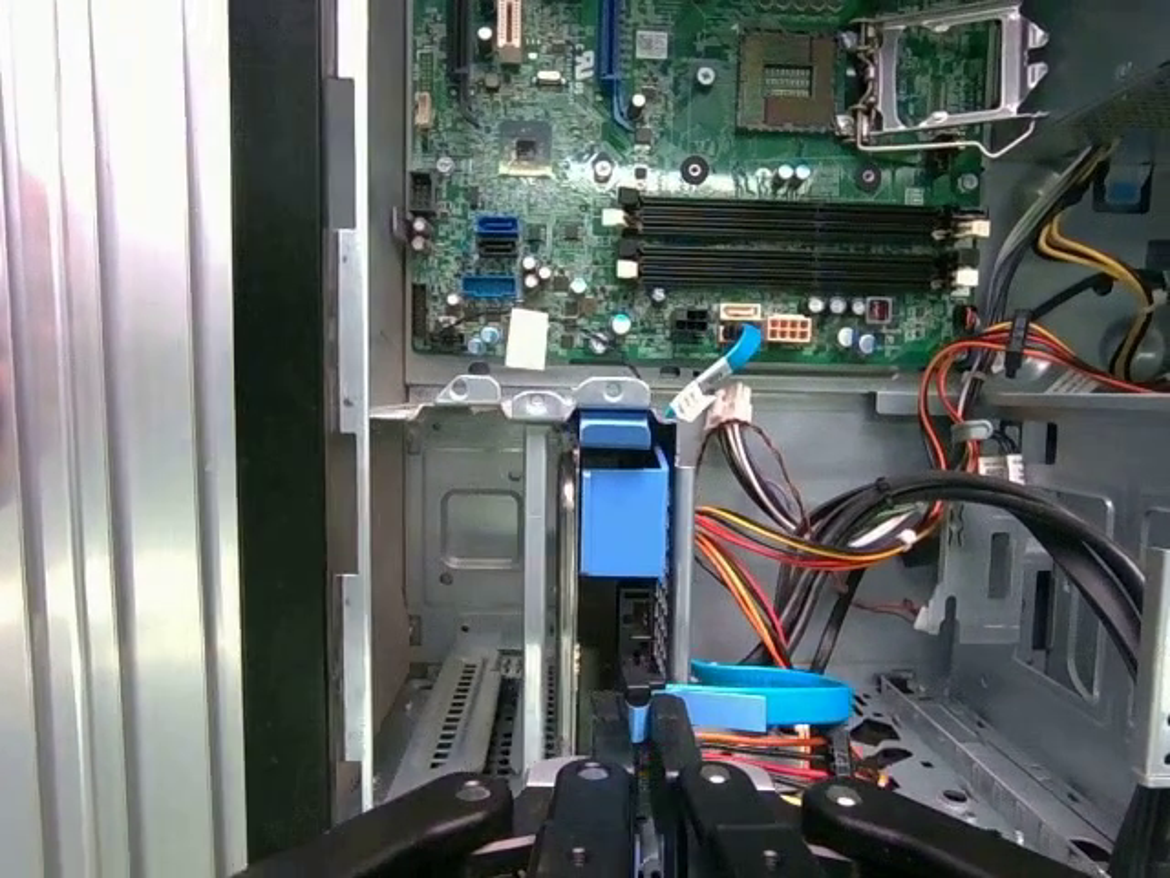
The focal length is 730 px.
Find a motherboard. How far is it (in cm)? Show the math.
Location: (640, 172)
Endpoints: (411, 177), (981, 186)
Apparent size = sqrt((981 - 411)^2 + (186 - 177)^2) = 570 px
Physical size: about 24.5 cm
Depth = focal length * physical size / apparent size = 730 * 24.5 / 570 = 31.4 cm
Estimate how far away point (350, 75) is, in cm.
15.6
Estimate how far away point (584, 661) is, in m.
0.183
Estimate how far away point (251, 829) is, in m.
0.161
